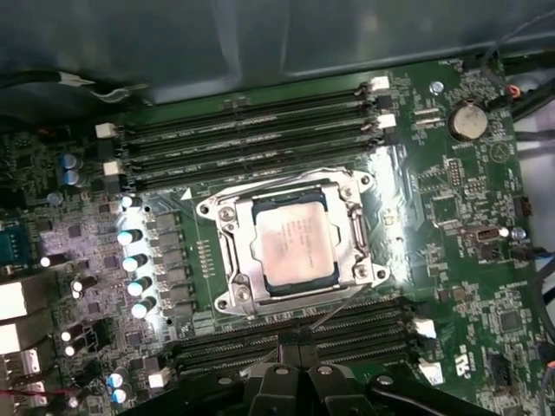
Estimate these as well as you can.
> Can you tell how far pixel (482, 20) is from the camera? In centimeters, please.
16.4
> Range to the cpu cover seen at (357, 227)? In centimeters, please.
19.6
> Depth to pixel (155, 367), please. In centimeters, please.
17.9
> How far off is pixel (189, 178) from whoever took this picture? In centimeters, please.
19.4
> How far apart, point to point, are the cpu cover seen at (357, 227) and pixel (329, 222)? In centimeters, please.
1.7
